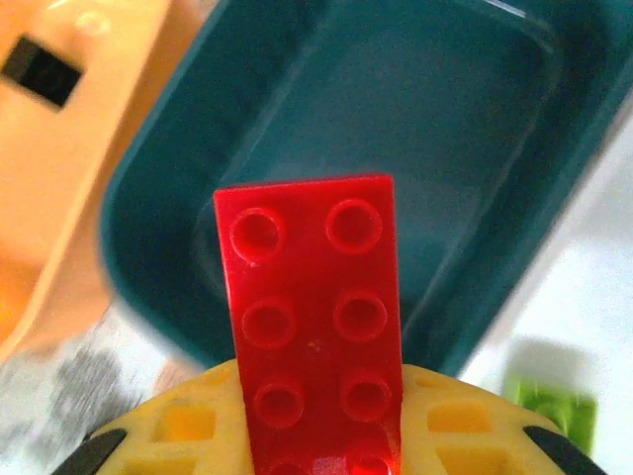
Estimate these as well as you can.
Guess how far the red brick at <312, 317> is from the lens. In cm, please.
6.5 cm
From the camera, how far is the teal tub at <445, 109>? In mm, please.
211 mm
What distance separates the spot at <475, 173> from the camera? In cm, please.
20.3 cm
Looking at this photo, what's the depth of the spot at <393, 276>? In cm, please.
6.4 cm
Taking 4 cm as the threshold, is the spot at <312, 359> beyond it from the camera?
Yep
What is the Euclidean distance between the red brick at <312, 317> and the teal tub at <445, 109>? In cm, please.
18.2 cm
